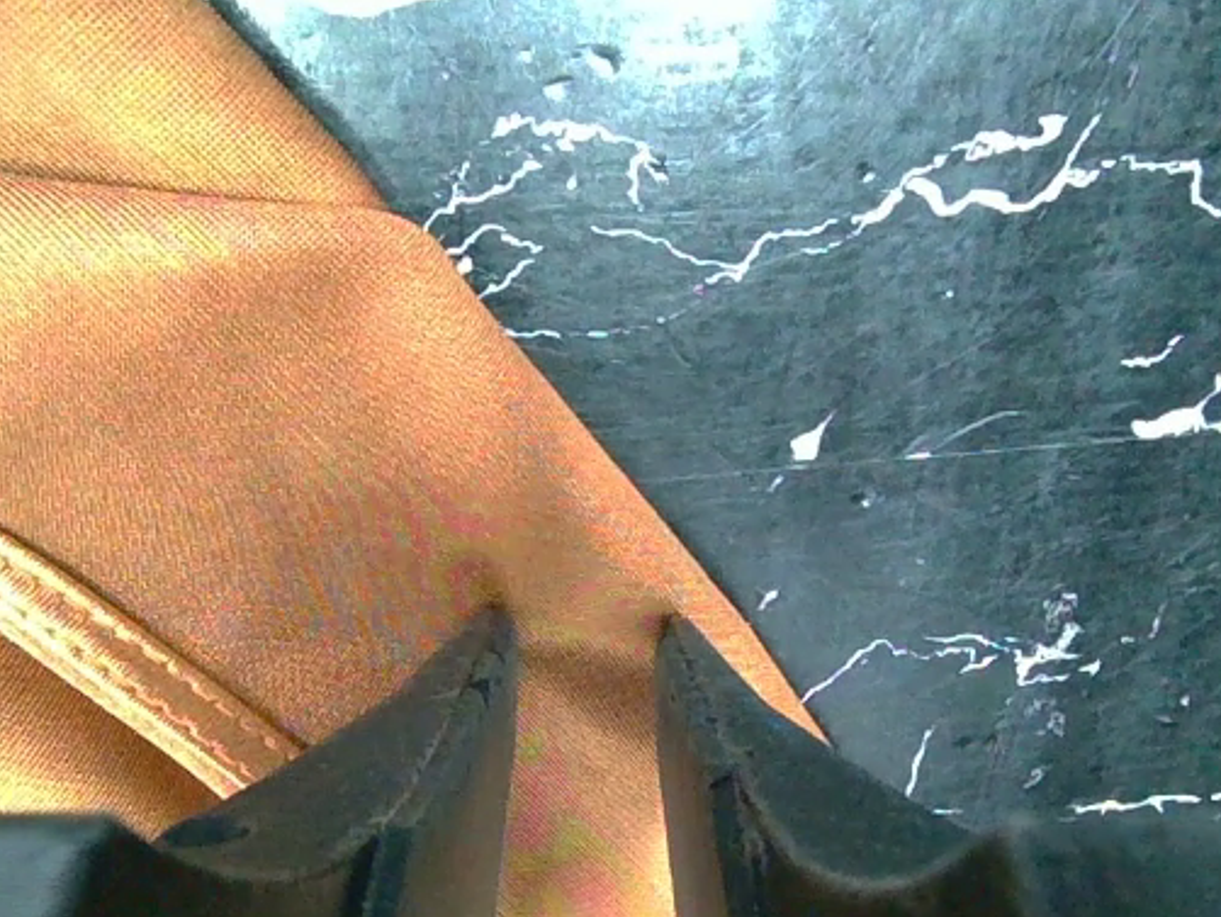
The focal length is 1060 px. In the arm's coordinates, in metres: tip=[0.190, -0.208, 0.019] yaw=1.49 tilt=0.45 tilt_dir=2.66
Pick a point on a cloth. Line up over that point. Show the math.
Cloth: pixel (81, 439)
Going straight down, the gripper lands at: (578, 623)
Offset right in the picture: about -0.059 m
Offset up in the picture: about 0.034 m
Picture right, in the arm's axes = (cos(yaw), sin(yaw)) = (cos(1.49), sin(1.49)) = (0.081, 0.997)
Picture up, in the arm's axes = (-sin(yaw), cos(yaw)) = (-0.997, 0.081)
Move = offset right * picture right + offset up * picture up = -0.059 * (0.081, 0.997) + 0.034 * (-0.997, 0.081) = (-0.039, -0.056) m
Goal = tip + move = (0.190, -0.208) + (-0.039, -0.056) = (0.151, -0.264) m
Length of the move = sqrt((-0.039)^2 + (-0.056)^2) = 0.068 m
Lined up before moving (within 0.02 m)? 0.068 >= 0.02, so no
